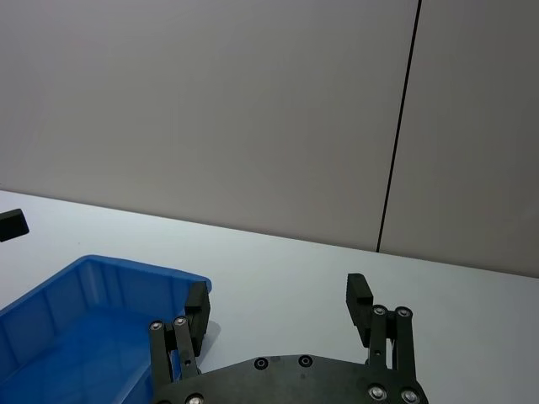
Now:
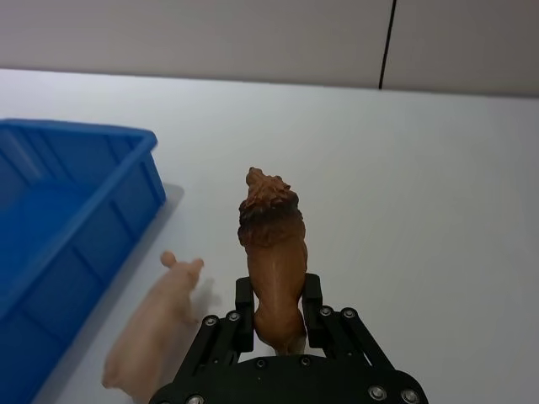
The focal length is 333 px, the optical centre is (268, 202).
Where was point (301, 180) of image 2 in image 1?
[318, 326]
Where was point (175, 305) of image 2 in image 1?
out of view
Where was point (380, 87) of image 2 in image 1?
[377, 250]
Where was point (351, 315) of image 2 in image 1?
on the gripper
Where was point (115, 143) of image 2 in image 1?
[176, 283]
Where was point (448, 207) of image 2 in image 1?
[440, 360]
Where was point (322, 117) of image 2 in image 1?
[332, 271]
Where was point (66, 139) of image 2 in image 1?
[136, 276]
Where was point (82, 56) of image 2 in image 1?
[136, 200]
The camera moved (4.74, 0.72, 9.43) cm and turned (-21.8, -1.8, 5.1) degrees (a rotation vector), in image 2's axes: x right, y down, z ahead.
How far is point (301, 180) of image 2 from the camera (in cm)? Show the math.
In image 1: (318, 326)
Lens distortion: small
With the camera's turn undone = (318, 326) rotated by (21.8, 1.8, -5.1) degrees = (330, 189)
Disparity in x = 330 − 301 = 29 px
Pixels from centre = 330 − 268 = 62 px
Depth = (focal length × move right − pixels from centre × move ahead) ÷ disparity = (333 × 4.74 − 62 × 9.43) ÷ 29 = (1578.42 − 584.66) ÷ 29 = 993.76 ÷ 29 = 34.3 cm
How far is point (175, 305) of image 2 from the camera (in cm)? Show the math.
In image 1: out of view, so can't triangulate
Estimated depth ≈ 20.2 cm
